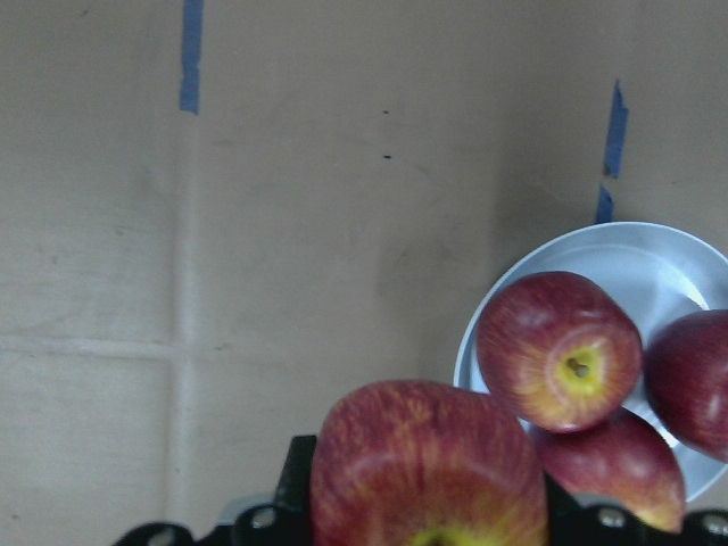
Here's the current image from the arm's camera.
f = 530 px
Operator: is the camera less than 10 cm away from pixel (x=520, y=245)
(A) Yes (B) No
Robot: B
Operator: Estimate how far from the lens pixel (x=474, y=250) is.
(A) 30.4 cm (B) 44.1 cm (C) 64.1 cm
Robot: A
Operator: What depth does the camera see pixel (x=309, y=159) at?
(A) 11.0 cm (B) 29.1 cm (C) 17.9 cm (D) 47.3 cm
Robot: B
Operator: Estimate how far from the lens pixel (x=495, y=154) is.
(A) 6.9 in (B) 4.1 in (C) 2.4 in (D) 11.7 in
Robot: D
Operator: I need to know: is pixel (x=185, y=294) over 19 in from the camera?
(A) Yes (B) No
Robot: B
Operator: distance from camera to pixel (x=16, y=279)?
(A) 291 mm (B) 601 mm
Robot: A
